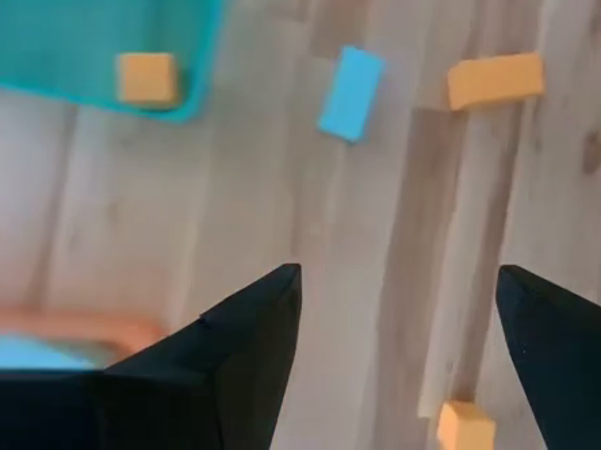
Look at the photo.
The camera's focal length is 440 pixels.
Between the teal block at pixel [344, 114] and the small orange cube at pixel [145, 69], which has the smaller pixel column number, counting from the image's left edge: the small orange cube at pixel [145, 69] or the teal block at pixel [344, 114]?
Answer:
the small orange cube
After a horizontal flip of the image, would the yellowish-orange block at pixel [501, 79] sit on the right side of the small orange cube at pixel [145, 69]?
Answer:
no
In the camera's view, shifting the gripper which way, right or left, would widen the sideways gap to the yellowish-orange block at pixel [501, 79]?
Answer:
left
